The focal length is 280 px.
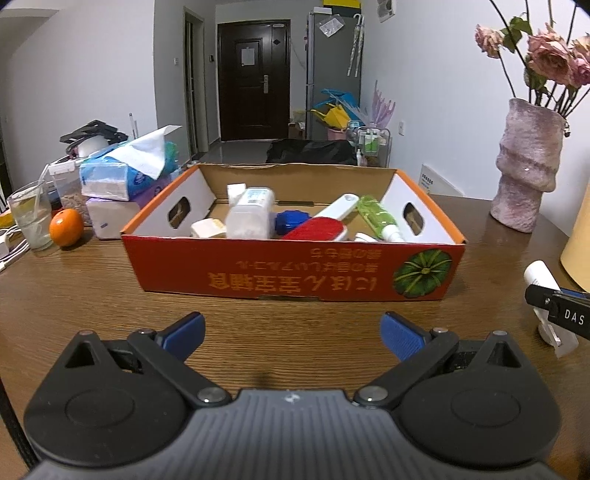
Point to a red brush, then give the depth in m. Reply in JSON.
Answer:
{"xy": [321, 225], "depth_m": 0.329}

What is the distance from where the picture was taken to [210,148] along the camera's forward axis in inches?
156.56

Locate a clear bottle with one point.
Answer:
(249, 218)

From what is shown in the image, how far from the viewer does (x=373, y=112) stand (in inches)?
85.12

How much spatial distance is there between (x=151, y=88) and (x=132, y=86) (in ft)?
0.729

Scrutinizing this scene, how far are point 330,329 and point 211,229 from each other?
16.8cm

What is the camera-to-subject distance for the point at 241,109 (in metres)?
4.196

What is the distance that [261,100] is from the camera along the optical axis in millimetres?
4143

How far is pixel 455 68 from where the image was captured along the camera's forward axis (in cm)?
88.5

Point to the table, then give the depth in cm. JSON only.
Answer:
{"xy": [92, 295], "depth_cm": 25.7}

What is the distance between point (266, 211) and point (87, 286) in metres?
0.245

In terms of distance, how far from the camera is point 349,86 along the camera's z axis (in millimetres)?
2544

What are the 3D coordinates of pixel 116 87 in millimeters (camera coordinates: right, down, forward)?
(-1740, -1554, 1961)

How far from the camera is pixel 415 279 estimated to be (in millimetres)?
245

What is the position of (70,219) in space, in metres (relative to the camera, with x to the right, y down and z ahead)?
(-0.352, -0.041, 0.330)

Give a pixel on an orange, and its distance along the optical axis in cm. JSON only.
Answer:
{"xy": [66, 227], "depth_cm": 32.3}

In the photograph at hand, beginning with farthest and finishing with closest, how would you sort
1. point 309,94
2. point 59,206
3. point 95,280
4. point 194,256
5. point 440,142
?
point 309,94, point 440,142, point 59,206, point 95,280, point 194,256

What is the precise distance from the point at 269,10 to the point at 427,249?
4875 mm

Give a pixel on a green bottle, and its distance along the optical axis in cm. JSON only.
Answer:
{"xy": [380, 218], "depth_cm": 35.9}

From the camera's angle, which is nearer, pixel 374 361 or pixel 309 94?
pixel 374 361

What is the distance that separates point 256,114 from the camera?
426.0 centimetres

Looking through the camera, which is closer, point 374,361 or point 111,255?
point 374,361
